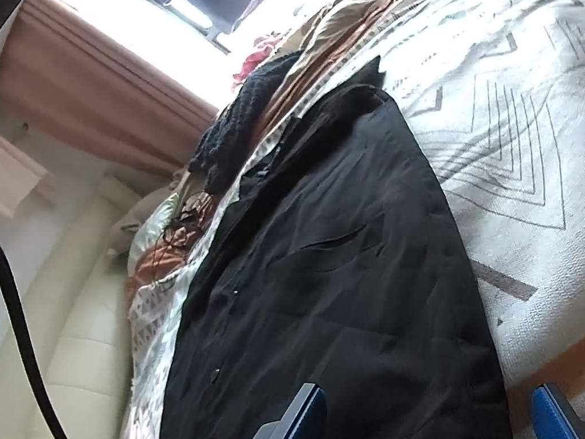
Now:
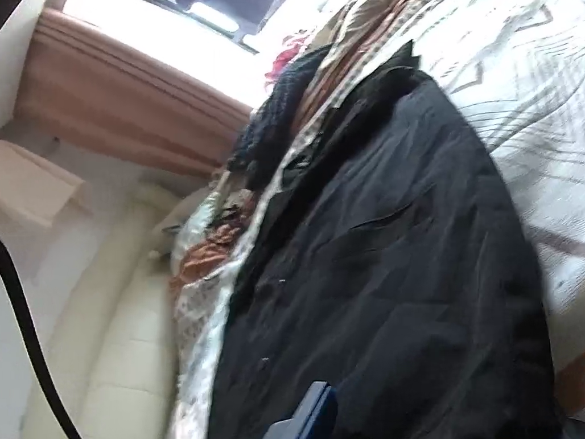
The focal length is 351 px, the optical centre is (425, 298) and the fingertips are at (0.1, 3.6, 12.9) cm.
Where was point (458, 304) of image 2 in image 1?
[401, 334]
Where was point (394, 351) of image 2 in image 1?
[343, 373]
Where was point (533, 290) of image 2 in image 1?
[481, 327]
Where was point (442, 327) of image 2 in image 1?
[386, 354]
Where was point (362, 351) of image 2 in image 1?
[311, 370]
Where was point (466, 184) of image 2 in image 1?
[416, 214]
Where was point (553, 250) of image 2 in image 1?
[491, 285]
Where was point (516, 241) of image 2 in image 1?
[467, 280]
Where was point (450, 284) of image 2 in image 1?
[395, 314]
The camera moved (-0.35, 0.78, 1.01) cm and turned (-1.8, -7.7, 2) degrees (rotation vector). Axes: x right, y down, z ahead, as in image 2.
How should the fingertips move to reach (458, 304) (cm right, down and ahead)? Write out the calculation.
Match in image 1: (401, 334)
Lens distortion: small
Without the rotation = (401, 334) rotated by (1.8, 7.7, -2) degrees = (449, 323)
Parallax in y = 323 - 304 = 19 px
Pixels from centre = 323 - 298 = 25 px
Depth = (focal length * move down - pixels from centre * move ahead) / parallax = (351 * 0.78 - 25 * 1.01) / 19 = (273.78 - 25.25) / 19 = 248.53 / 19 = 13.1 cm
Right of the camera = (x - centre x) * depth / focal length = (458 - 425) * 13.1 / 351 = 1.2 cm
Down from the camera = (y - centre y) * depth / focal length = (304 - 298) * 13.1 / 351 = 0.2 cm
From the fingertips = (right, down, depth) - fingertips = (1.2, 0.2, 13.1) - (0.1, 3.6, 12.9) = (1.1, -3.4, 0.2) cm
Between the fingers? no
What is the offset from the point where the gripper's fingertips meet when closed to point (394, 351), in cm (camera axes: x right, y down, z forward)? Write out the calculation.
Match in image 1: (343, 373)
Lens distortion: too large to triangulate
Estimated depth: about 15.5 cm
Right of the camera = (x - centre x) * depth / focal length = (394 - 425) * 15.5 / 351 = -1.4 cm
Down from the camera = (y - centre y) * depth / focal length = (351 - 298) * 15.5 / 351 = 2.3 cm
From the fingertips = (right, down, depth) - fingertips = (-1.4, 2.3, 15.5) - (0.1, 3.6, 12.9) = (-1.5, -1.3, 2.6) cm
Between the fingers? no
